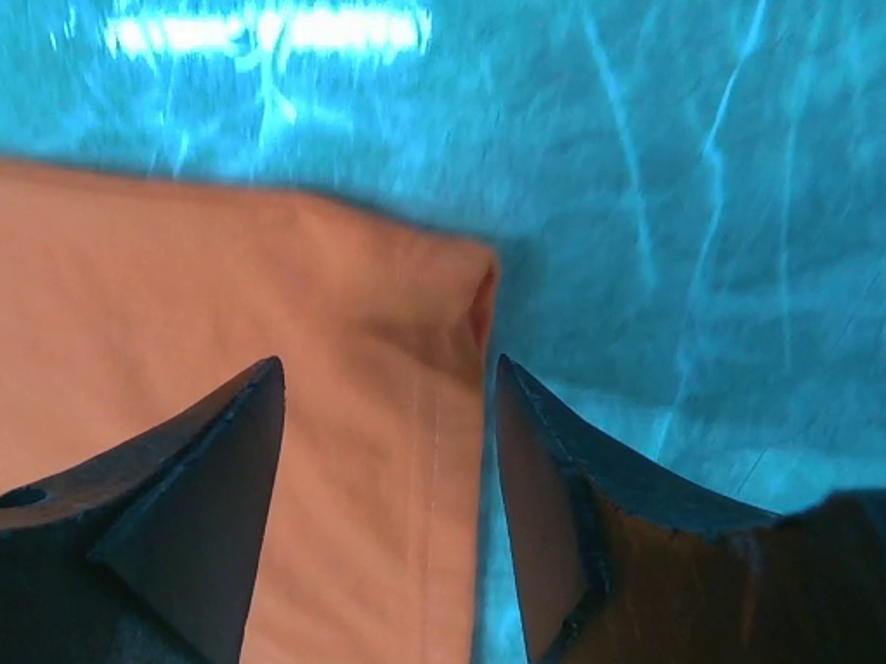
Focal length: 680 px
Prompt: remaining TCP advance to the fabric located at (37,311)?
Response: Around 3.9 cm

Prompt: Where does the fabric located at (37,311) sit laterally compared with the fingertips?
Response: Left by 10.3 cm

